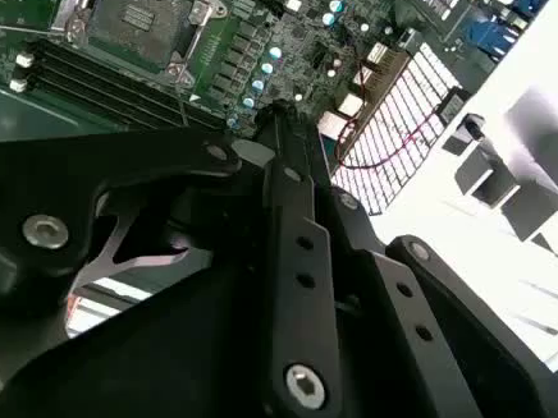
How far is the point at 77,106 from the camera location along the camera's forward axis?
14.20 inches

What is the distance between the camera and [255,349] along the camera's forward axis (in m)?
0.07

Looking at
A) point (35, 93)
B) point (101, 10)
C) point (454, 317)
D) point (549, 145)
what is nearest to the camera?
point (454, 317)

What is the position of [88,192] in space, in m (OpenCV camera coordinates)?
(-0.032, -0.003, 0.085)

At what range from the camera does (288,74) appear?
352mm

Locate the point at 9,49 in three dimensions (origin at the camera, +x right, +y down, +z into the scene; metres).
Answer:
(-0.189, -0.112, 0.337)

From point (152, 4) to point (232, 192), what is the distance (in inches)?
9.95

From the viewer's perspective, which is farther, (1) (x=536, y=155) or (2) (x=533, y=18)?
(1) (x=536, y=155)

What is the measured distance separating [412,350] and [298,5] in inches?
10.54

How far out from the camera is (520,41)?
0.621 feet

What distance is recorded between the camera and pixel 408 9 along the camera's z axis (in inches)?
12.20

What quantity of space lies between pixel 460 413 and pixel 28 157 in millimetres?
79

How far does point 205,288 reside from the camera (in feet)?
0.28

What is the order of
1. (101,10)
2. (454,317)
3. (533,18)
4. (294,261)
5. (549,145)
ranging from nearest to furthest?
(294,261), (454,317), (533,18), (101,10), (549,145)

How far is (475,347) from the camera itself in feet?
0.35

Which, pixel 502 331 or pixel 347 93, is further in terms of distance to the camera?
pixel 347 93

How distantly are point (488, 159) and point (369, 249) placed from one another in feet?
1.05

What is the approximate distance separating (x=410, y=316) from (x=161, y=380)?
0.148 feet

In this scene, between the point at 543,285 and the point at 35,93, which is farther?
the point at 543,285

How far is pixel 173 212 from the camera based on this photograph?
0.360 feet

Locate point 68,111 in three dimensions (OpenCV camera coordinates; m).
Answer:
(-0.156, -0.072, 0.363)

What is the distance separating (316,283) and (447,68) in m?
0.21

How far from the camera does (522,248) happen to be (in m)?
0.47
